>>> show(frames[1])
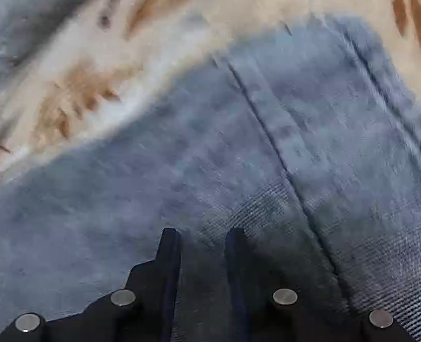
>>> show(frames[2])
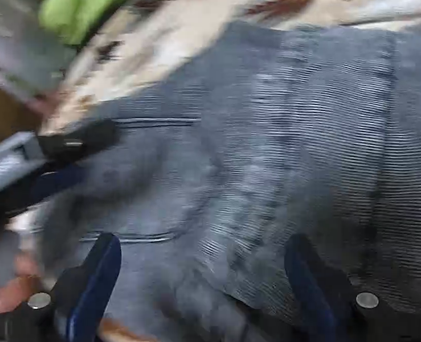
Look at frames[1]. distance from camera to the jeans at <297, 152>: 12.2 centimeters.
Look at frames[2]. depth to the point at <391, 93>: 14.0 centimeters.
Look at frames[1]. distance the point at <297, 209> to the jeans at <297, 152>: 2.3 centimeters.
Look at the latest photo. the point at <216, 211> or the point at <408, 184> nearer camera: The point at <408, 184>.
